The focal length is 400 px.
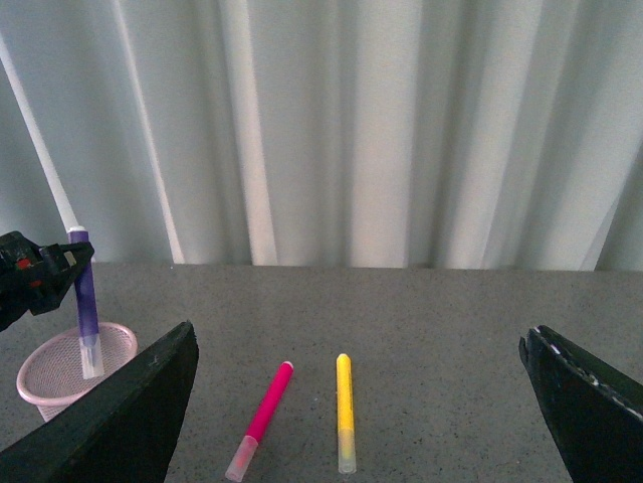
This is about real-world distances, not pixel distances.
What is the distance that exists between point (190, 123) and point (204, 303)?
253 millimetres

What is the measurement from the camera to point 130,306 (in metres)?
0.564

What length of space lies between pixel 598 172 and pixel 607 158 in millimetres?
21

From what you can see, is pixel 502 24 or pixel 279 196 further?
pixel 279 196

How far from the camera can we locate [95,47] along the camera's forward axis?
1.705ft

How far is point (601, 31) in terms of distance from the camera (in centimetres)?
48.3

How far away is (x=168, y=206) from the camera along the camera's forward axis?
1.952ft

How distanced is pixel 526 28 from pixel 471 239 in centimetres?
28.6

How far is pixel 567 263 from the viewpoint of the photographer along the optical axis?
62.4 centimetres

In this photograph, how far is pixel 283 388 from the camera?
42.6 cm

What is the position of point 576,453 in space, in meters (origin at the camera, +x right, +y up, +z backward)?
(0.052, -0.042, -0.081)

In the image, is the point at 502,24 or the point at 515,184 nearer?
the point at 502,24

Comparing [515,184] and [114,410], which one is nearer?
[114,410]

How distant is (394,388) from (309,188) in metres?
0.306

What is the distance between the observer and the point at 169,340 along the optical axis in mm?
88

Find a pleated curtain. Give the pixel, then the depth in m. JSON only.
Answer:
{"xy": [352, 132], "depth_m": 0.553}

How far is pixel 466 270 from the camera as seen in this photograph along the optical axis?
25.18 inches

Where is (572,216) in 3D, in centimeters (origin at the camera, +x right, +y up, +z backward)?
(37.2, 4.4, -58.9)
